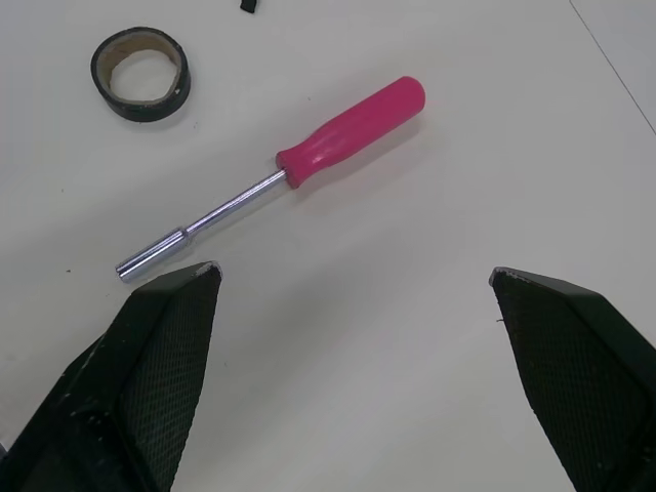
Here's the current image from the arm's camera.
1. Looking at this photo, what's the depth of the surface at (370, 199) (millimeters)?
Approx. 214 millimeters
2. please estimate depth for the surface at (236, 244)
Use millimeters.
Approx. 193 millimeters
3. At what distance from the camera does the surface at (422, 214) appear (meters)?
Approx. 0.221 meters
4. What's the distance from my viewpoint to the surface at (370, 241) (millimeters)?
Approx. 211 millimeters
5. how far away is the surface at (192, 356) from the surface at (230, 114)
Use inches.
Approx. 5.9 inches
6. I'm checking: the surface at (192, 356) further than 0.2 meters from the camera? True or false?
False
